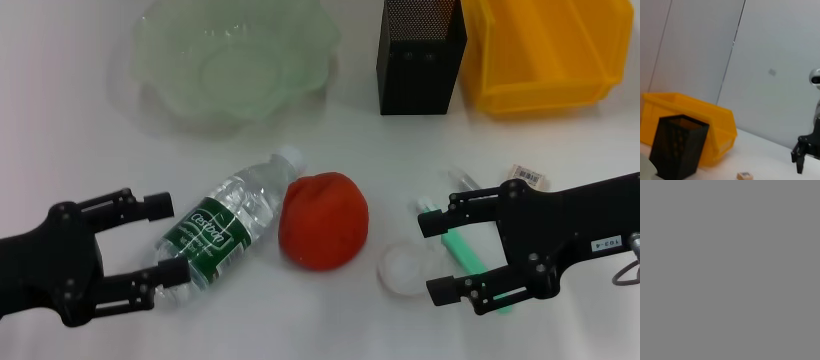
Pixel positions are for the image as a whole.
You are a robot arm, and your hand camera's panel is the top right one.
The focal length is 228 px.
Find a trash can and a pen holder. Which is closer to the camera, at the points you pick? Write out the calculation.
Trash can: pixel (692, 120), depth ≈ 50.8 cm
Pen holder: pixel (678, 152), depth ≈ 43.3 cm
Comparison: 43.3 < 50.8
Closer to the camera: pen holder
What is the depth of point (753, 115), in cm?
96.7
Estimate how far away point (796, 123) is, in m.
0.927
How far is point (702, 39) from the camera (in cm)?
76.5
